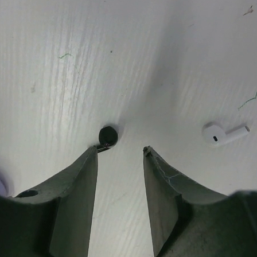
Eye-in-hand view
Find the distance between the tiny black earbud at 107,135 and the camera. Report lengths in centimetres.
17.7 centimetres
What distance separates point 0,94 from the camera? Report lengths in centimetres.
17.6 centimetres
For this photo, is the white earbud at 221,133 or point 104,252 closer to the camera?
The white earbud at 221,133
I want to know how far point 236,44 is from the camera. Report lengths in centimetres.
14.8 centimetres
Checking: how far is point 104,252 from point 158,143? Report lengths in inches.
5.5 inches
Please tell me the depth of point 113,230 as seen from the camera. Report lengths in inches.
8.7 inches
